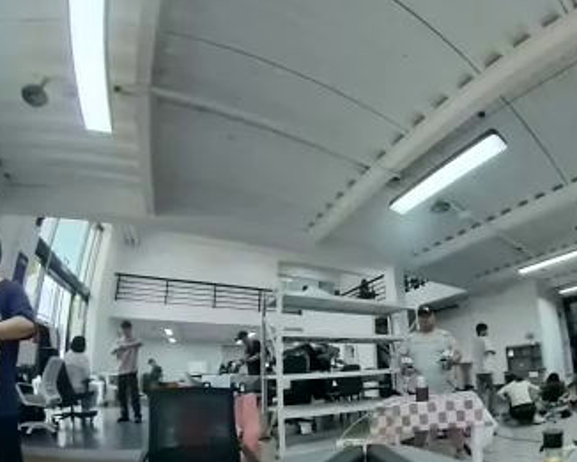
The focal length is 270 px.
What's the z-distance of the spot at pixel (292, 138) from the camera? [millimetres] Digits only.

2334

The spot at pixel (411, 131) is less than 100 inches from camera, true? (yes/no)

yes

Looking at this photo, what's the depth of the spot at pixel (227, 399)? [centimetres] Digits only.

136.0

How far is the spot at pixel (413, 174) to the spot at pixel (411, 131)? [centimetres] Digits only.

59.7

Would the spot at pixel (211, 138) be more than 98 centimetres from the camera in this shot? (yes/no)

yes

